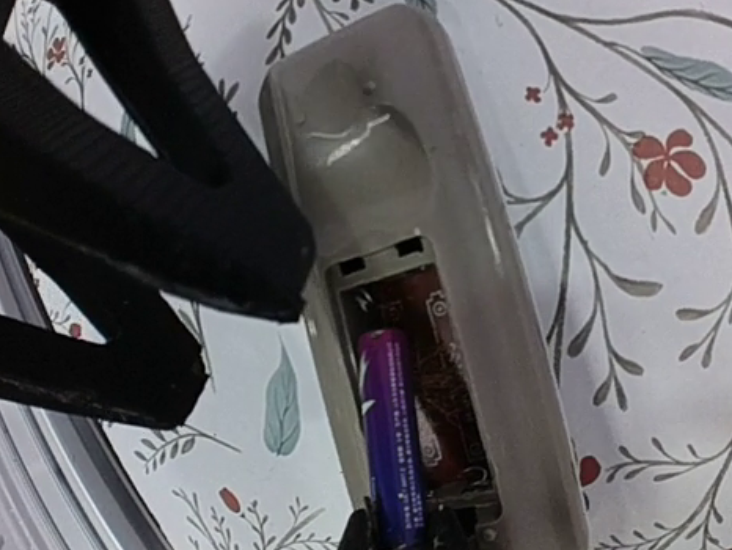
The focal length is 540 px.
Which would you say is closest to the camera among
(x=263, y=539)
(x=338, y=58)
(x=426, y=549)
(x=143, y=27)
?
(x=143, y=27)

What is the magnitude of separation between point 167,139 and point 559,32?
91 millimetres

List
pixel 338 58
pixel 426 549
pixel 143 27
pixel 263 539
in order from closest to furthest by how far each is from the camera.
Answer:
pixel 143 27 → pixel 426 549 → pixel 338 58 → pixel 263 539

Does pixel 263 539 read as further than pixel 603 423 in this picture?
Yes

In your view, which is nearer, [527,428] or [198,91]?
[198,91]

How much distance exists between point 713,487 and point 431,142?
0.315 feet

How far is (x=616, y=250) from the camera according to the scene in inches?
4.10

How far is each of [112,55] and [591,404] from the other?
4.35 inches

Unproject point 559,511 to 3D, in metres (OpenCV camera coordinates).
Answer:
(0.035, 0.044, 0.088)

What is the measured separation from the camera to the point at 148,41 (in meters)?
0.063

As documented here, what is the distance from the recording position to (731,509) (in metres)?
0.091

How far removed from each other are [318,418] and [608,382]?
0.072m

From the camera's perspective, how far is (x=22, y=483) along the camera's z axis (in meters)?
0.202

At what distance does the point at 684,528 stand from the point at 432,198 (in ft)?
0.302

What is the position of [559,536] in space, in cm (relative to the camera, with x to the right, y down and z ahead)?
(3.5, 4.9, 8.7)

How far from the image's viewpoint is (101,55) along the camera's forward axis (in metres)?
0.067

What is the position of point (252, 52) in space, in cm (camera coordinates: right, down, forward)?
(-3.4, -6.5, 14.6)

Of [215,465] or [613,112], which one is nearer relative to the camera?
[613,112]

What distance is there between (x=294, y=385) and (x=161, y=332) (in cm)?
5.7

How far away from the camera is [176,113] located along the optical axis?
0.064m

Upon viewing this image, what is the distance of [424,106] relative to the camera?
10.0 cm

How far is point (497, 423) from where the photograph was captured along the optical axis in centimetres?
9.3

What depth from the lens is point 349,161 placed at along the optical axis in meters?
0.106
